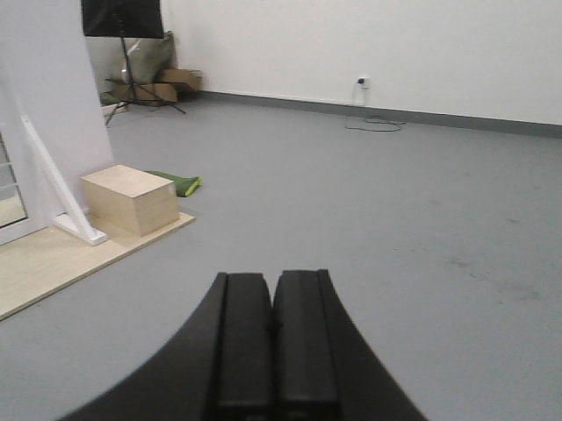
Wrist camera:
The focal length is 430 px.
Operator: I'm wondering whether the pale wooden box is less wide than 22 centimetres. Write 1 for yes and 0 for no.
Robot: 0
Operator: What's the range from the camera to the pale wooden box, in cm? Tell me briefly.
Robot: In this image, the depth of the pale wooden box is roughly 196 centimetres.
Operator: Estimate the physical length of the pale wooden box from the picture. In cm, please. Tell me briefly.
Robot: The overall length of the pale wooden box works out to 53 centimetres.
